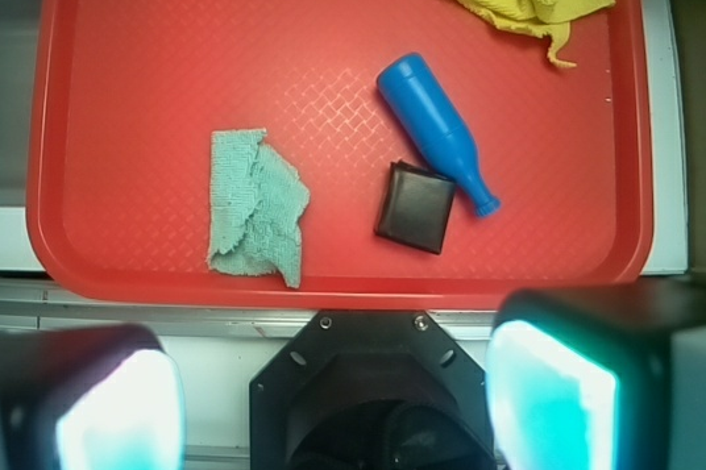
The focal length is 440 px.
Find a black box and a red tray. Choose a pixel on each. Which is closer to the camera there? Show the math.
Black box: pixel (414, 208), depth ≈ 26.8 cm
Red tray: pixel (202, 9), depth ≈ 29.5 cm
Compare the depths: 26.8 < 29.5
Closer: black box
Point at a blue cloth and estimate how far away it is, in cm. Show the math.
Position in the image: (254, 206)
Edge pixels: (257, 275), (262, 129)
Apparent size = √((262 - 257)² + (275 - 129)²) = 146 px
Real size ≈ 9.2 cm
Distance = focal length · real size / apparent size = 440 · 9.2 / 146 = 27.7 cm
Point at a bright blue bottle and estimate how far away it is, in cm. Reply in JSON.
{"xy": [437, 132], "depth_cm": 26.5}
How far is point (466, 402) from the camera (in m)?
0.265
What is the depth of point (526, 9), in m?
0.289
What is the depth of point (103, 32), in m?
0.293
